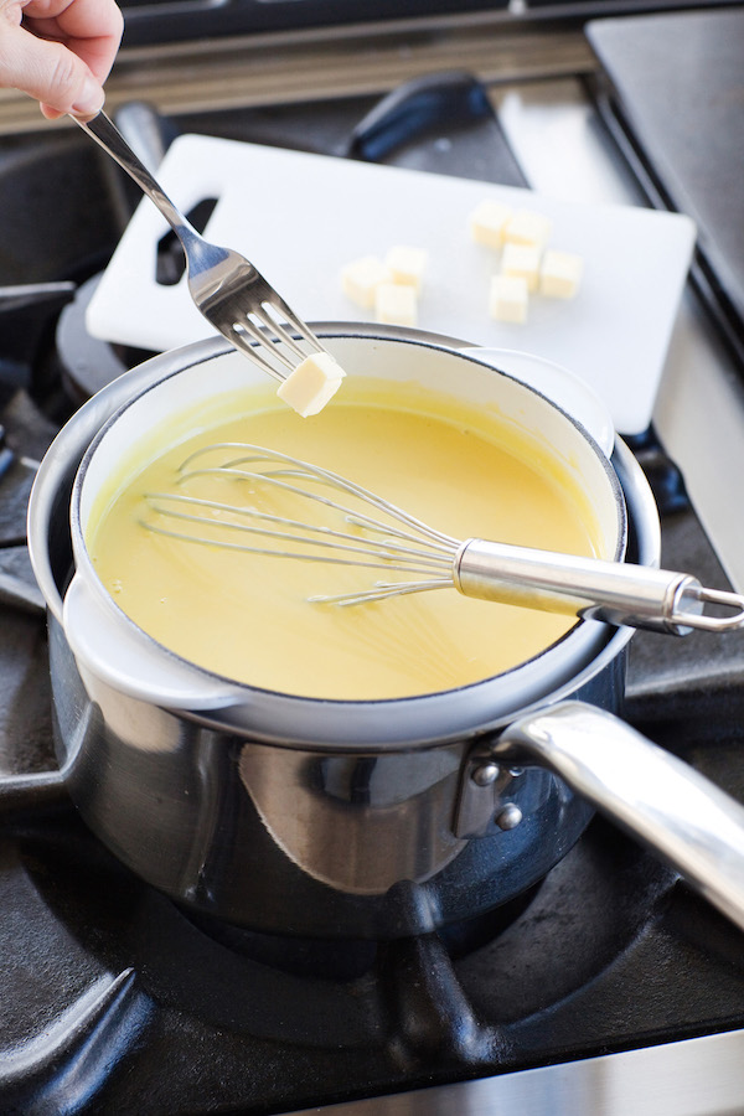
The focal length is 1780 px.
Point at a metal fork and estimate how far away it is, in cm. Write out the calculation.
Position in the image: (220, 275)
Edges: (78, 117), (294, 367)
Size in pixels = sqrt((294 - 78)**2 + (367 - 117)**2) = 330 px
Actual size ~ 12.0 cm
Depth = focal length * actual size / size in pixels = 1780 * 12.0 / 330 = 64.7 cm
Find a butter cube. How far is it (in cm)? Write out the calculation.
Position in the image: (311, 383)
Edges: (289, 406), (336, 361)
Size in pixels = sqrt((336 - 289)**2 + (406 - 361)**2) = 65 px
Actual size ~ 2.2 cm
Depth = focal length * actual size / size in pixels = 1780 * 2.2 / 65 = 60.2 cm
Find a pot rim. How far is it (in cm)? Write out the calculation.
Position in the image: (308, 706)
Edges: (65, 433), (531, 706)
Size in pixels = sqrt((531 - 65)**2 + (706 - 433)**2) = 540 px
Actual size ~ 15.6 cm
Depth = focal length * actual size / size in pixels = 1780 * 15.6 / 540 = 51.4 cm
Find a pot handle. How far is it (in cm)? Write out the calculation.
Position in the image: (134, 656)
Edges: (62, 609), (222, 708)
Size in pixels = sqrt((222 - 62)**2 + (708 - 609)**2) = 188 px
Actual size ~ 5.4 cm
Depth = focal length * actual size / size in pixels = 1780 * 5.4 / 188 = 51.1 cm
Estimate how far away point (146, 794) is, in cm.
54.3
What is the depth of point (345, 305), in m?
0.80
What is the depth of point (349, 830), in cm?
52.7
